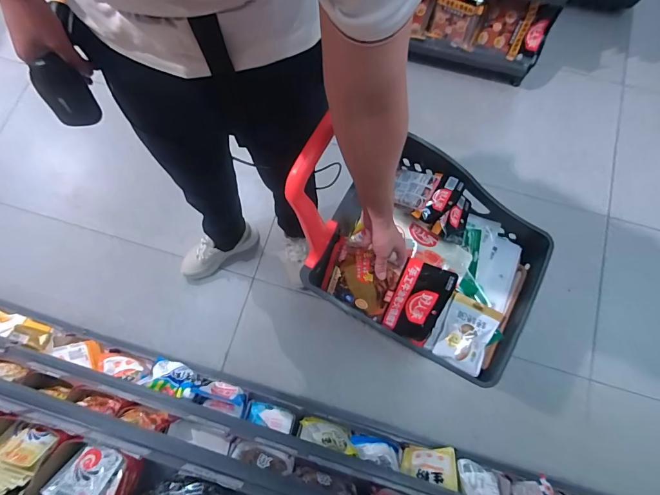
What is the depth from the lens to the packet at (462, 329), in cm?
79.6
